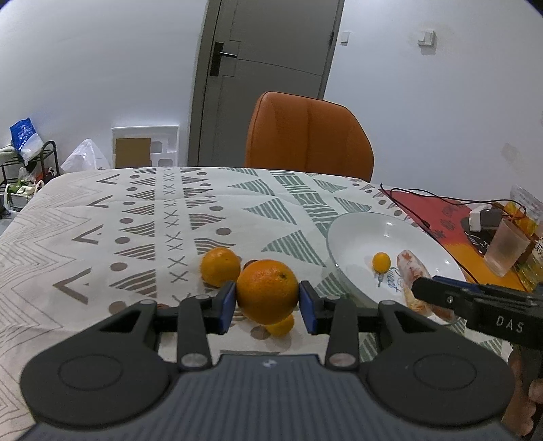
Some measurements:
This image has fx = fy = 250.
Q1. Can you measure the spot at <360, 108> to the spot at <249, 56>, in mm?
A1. Close to 779 millimetres.

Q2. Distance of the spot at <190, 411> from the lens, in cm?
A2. Roughly 4.1 centimetres.

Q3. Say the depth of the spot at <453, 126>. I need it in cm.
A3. The depth is 74.5 centimetres.

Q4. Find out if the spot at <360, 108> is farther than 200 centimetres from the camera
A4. Nope.

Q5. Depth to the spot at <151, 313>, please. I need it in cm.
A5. Estimated at 8.2 centimetres.

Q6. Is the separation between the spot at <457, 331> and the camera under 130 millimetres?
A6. Nope.

